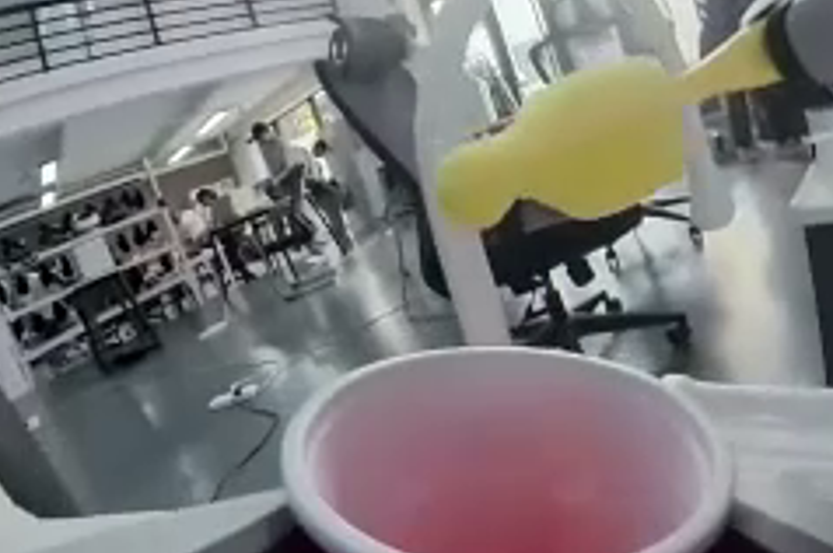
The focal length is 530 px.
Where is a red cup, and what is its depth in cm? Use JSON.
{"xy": [505, 509], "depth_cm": 11.0}
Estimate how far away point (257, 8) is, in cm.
541.3
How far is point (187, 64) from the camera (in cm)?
477.6
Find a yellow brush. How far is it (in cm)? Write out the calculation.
Pixel: (593, 148)
Endpoints: (584, 72), (632, 200)
Apparent size = sqrt((632 - 584)^2 + (200 - 72)^2) = 137 px
Actual size: about 2.9 cm
Distance from the camera = focal length * actual size / apparent size = 530 * 2.9 / 137 = 11.2 cm
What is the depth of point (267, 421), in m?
1.841
